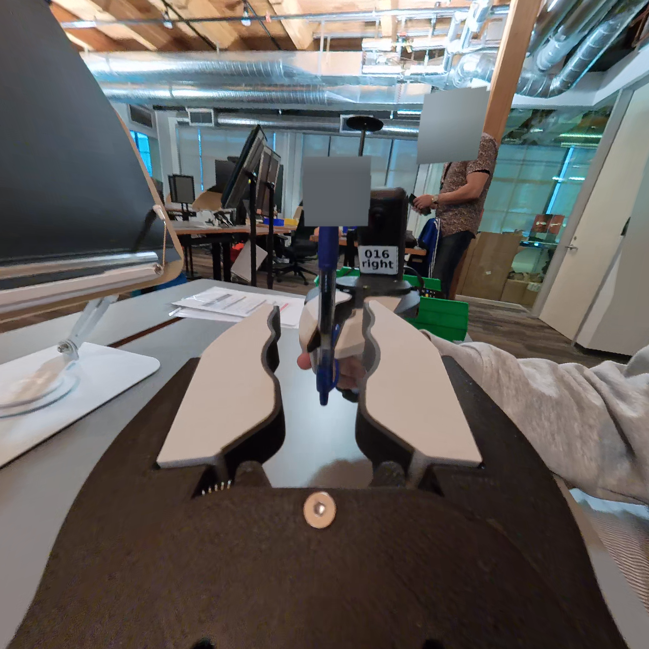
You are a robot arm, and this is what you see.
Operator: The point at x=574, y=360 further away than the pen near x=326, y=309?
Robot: yes
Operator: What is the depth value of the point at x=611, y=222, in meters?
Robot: I'd say 2.574 m.
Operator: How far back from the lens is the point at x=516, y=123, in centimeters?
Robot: That's 426.8 cm.
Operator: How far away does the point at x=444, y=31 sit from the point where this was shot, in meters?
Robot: Roughly 3.530 m from the viewpoint.
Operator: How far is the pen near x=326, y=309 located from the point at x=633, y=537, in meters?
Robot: About 0.440 m apart.
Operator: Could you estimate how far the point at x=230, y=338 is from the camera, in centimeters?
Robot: 10.1 cm, roughly.
